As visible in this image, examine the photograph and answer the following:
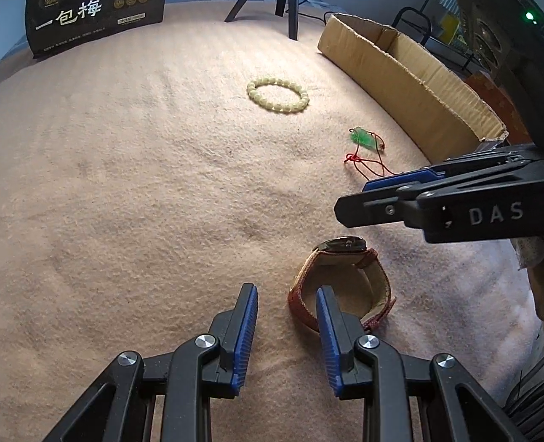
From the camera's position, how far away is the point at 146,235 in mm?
141

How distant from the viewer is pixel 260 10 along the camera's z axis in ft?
1.289

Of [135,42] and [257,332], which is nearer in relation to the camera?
[257,332]

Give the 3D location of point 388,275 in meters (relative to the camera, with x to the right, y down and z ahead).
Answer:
(0.079, 0.037, 0.161)

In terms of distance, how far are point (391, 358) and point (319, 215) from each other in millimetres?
116

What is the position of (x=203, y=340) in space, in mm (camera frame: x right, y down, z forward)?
(-23, 40, 78)

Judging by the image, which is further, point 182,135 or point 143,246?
point 182,135

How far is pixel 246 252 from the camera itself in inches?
5.87

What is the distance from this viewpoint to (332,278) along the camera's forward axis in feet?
0.491

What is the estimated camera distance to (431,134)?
0.217 meters

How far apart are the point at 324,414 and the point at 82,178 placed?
0.217 meters

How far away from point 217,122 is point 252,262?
0.388 ft

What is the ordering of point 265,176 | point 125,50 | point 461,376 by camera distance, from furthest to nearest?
point 125,50 → point 265,176 → point 461,376

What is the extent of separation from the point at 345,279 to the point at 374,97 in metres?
0.230

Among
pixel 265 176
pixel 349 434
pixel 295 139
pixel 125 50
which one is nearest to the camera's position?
pixel 349 434

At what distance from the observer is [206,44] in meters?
0.270

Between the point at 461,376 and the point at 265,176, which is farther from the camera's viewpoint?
the point at 265,176

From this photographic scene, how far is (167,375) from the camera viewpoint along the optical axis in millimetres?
62

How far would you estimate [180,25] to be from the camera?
300 millimetres

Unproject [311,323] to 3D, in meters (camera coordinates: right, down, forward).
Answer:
(0.020, 0.053, 0.126)

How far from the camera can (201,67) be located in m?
0.236

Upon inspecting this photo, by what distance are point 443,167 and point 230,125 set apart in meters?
0.160

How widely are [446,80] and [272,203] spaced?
364 millimetres
